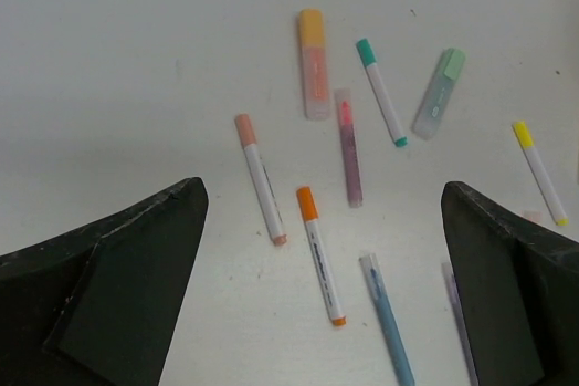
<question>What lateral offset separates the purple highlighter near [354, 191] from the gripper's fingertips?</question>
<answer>Right: 20 mm.</answer>
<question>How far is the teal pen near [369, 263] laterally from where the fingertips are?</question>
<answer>Right: 34 mm.</answer>
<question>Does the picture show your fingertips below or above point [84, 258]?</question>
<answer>Above.</answer>
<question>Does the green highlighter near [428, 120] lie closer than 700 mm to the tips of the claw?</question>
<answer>Yes.</answer>
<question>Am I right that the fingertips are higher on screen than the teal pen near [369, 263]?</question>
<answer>Yes.</answer>
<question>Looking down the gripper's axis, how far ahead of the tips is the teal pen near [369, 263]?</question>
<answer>82 mm.</answer>
